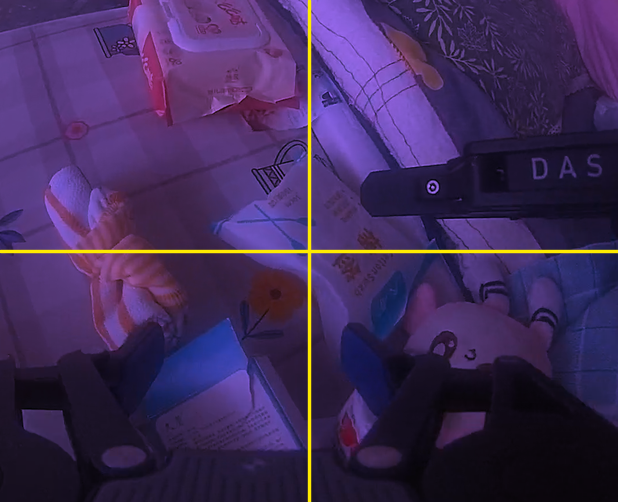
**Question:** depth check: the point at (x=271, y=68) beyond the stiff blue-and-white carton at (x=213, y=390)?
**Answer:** yes

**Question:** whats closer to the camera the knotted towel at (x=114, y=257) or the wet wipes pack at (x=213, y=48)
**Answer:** The knotted towel.

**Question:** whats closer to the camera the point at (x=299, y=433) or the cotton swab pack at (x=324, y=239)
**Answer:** The point at (x=299, y=433) is closer to the camera.

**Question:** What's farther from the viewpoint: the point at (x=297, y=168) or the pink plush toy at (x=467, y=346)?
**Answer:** The point at (x=297, y=168) is the farther one.

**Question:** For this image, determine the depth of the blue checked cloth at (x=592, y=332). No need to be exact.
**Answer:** Looks like 24 centimeters.

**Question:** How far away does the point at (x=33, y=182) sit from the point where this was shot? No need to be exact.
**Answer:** It's roughly 26 centimeters from the lens.

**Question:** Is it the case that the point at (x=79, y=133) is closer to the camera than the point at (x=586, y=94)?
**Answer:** yes

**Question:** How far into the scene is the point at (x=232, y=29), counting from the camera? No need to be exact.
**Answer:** I'd say 31 centimeters.

